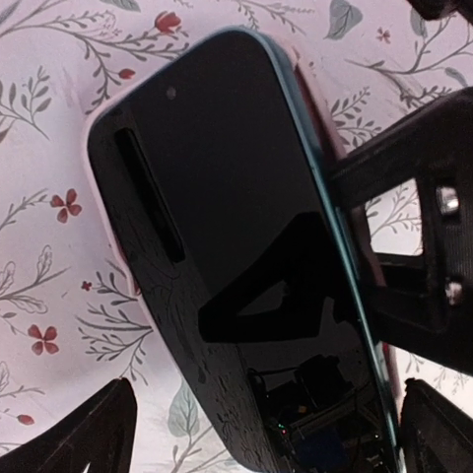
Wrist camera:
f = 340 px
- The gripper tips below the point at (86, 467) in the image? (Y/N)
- N
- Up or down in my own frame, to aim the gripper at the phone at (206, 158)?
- up
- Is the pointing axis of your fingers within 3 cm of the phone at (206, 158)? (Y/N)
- N
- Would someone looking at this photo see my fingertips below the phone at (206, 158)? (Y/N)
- Y
